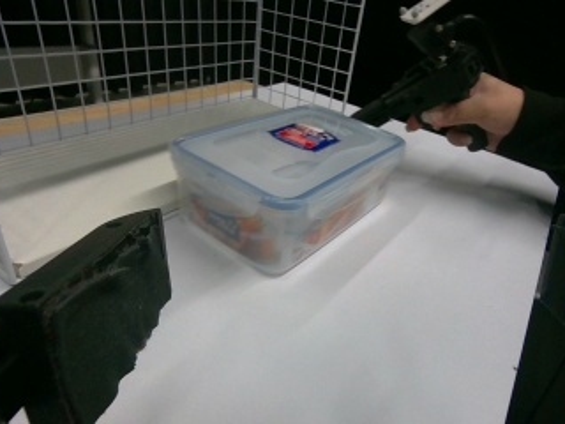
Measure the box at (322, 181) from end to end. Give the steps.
True span: about 19.1 cm
Endpoints: (185, 216), (397, 163)
Span in the image = sqrt((397 - 185)^2 + (216 - 163)^2) = 219 px
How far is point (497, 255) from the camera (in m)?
0.347
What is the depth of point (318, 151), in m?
0.314
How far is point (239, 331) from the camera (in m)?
0.232
